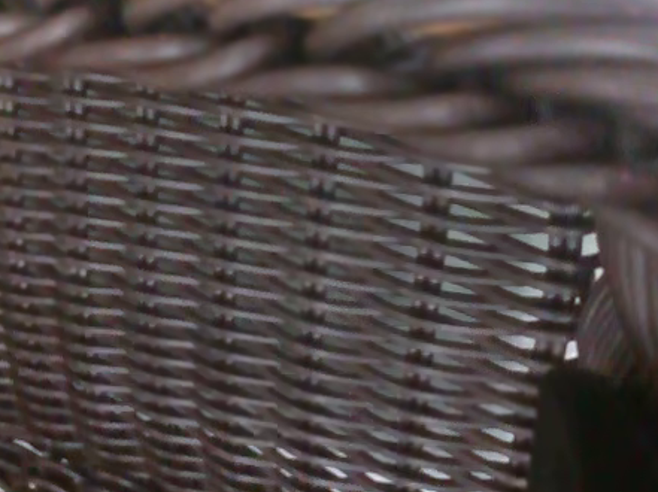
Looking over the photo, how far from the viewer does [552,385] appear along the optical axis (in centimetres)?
12.6

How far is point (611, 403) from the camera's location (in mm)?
120

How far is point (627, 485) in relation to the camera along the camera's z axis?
0.099 m

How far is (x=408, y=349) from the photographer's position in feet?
0.629
